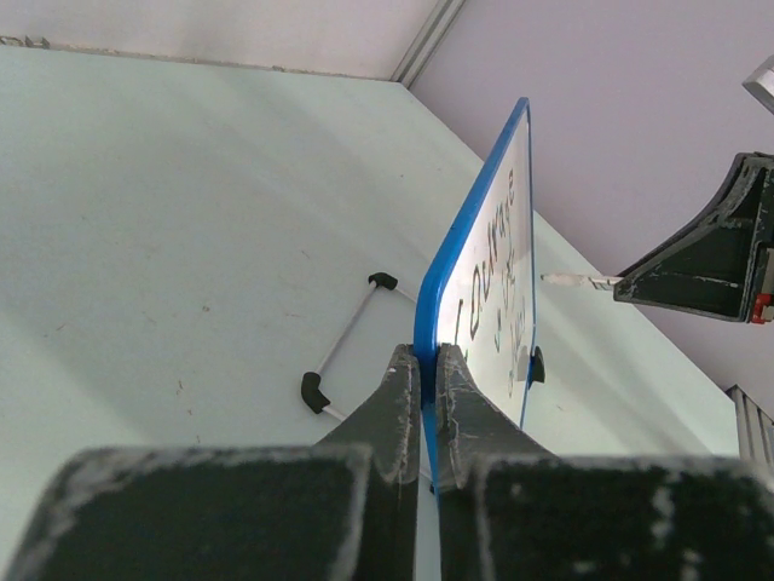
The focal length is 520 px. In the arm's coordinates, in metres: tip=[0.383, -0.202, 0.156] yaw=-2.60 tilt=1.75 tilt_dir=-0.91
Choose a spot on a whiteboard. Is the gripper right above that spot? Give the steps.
Whiteboard: pixel (466, 303)
Where the gripper would land: (243, 567)
Offset right in the picture ≈ 0.015 m
Offset up in the picture ≈ 0.037 m
Picture right, in the arm's axes = (cos(yaw), sin(yaw)) = (cos(-2.60), sin(-2.60)) = (-0.857, -0.516)
Picture up, in the arm's axes = (-sin(yaw), cos(yaw)) = (0.516, -0.857)
Move = offset right × picture right + offset up × picture up = 0.015 × (-0.857, -0.516) + 0.037 × (0.516, -0.857) = (0.006, -0.039) m
Target = tip + move = (0.383, -0.202) + (0.006, -0.039) = (0.389, -0.241) m
Distance to move = √(0.006² + (-0.039)²) = 0.039 m
Lined up (within 0.02 m)? 0.039 ≥ 0.02, so no
